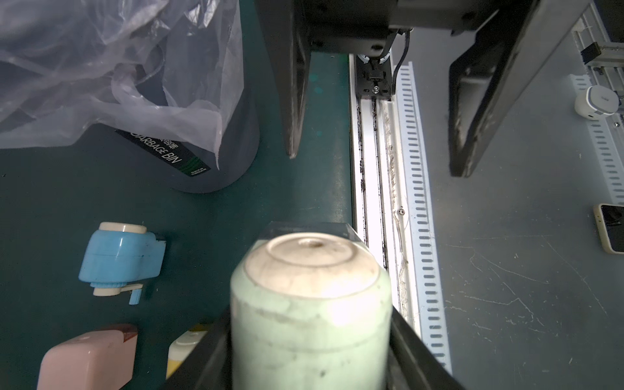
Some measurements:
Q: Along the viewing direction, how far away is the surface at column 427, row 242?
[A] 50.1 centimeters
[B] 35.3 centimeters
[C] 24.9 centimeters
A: [B] 35.3 centimeters
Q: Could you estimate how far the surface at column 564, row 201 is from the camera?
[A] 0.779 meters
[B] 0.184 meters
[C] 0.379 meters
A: [C] 0.379 meters
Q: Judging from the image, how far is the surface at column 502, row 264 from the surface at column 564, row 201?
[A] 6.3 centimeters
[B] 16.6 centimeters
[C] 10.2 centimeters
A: [B] 16.6 centimeters
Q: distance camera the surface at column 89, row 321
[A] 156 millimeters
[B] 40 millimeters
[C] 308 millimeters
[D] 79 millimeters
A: [C] 308 millimeters
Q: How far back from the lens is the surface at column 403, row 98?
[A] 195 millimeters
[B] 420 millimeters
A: [B] 420 millimeters
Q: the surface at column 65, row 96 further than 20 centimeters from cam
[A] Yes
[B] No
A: [B] No
